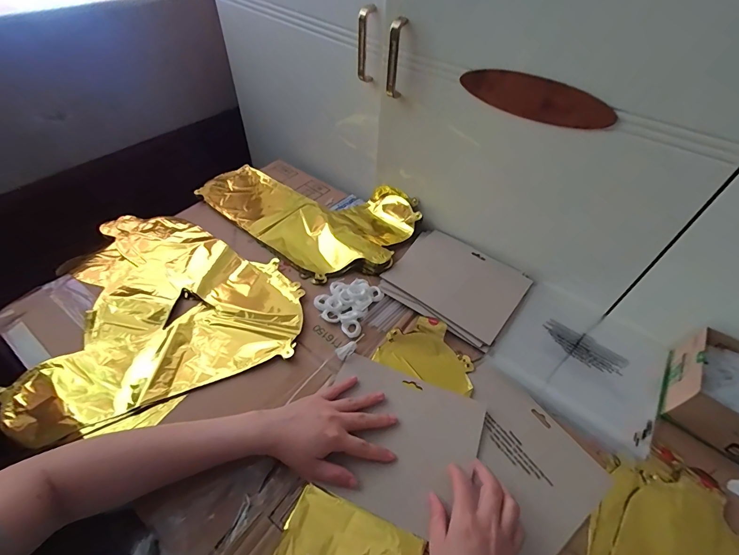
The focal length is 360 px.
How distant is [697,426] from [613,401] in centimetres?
9.3

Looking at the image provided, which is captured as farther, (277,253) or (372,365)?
(277,253)

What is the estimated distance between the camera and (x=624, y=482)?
0.42 meters

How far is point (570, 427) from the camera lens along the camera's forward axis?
0.46 metres

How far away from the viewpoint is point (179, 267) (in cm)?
59.2

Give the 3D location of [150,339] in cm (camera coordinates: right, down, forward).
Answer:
(-30.8, 8.8, 51.0)

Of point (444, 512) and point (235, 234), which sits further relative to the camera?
point (235, 234)

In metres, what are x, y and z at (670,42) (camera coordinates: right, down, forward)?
(0.437, -0.341, 0.525)

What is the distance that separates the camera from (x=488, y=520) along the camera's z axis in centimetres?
34.2

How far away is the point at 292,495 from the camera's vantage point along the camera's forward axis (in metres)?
0.40

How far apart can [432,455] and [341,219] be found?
433mm

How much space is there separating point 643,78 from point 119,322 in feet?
2.85

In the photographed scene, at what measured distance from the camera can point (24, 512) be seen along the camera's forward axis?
0.992 ft

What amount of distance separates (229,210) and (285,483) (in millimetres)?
497

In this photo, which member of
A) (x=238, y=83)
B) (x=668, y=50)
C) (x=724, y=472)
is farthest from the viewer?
(x=238, y=83)

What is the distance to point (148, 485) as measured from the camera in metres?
0.36

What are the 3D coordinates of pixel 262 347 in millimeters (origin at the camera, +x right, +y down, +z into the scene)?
(-150, 97, 504)

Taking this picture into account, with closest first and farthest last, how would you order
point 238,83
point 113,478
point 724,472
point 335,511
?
point 113,478 → point 335,511 → point 724,472 → point 238,83

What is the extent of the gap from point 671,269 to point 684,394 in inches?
8.56

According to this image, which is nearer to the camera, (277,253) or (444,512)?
(444,512)

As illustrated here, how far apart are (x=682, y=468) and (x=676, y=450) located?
0.03 metres

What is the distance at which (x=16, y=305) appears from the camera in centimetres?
56.2

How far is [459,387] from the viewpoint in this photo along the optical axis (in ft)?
1.59
